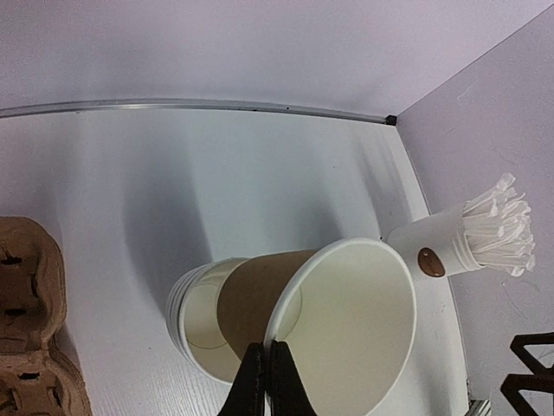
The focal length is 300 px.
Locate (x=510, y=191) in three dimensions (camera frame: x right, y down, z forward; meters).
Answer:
(0.309, -0.014, 0.288)

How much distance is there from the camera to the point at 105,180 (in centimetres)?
30.5

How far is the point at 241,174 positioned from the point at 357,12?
0.271m

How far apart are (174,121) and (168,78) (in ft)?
0.200

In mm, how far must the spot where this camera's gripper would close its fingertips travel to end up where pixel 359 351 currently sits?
71

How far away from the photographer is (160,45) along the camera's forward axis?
29.7 cm

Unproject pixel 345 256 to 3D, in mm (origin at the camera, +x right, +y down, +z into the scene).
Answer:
(39, 28, 144)

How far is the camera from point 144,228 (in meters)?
0.310

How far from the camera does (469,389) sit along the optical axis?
0.486 meters

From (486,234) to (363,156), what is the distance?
27.7cm

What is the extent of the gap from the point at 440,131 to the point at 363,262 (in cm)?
57.1

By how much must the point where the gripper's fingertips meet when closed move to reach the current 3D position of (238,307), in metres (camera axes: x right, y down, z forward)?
(-0.015, -0.001, 0.046)

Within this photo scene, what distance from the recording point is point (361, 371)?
5.08 inches

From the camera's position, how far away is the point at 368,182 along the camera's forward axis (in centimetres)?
50.8

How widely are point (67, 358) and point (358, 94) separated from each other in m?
0.596

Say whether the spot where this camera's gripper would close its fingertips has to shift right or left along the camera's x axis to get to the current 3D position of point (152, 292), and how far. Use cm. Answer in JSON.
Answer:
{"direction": "left", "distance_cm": 12.4}

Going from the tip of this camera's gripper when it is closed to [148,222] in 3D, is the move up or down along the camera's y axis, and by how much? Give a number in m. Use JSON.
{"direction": "up", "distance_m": 0.030}

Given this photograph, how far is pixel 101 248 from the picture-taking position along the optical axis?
28.0cm

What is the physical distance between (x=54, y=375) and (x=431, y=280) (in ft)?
1.982

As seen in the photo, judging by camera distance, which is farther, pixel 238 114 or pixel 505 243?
pixel 238 114

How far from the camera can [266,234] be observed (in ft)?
1.243

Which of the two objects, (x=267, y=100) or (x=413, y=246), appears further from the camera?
(x=267, y=100)

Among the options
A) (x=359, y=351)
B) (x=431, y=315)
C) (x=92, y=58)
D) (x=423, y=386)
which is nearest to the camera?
(x=359, y=351)

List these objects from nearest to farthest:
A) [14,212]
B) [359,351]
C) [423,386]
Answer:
[359,351] → [14,212] → [423,386]

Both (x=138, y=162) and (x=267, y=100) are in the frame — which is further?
(x=267, y=100)

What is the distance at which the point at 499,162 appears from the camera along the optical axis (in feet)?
1.495

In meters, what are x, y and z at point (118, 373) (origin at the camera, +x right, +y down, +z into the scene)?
(-0.155, 0.175, 0.241)
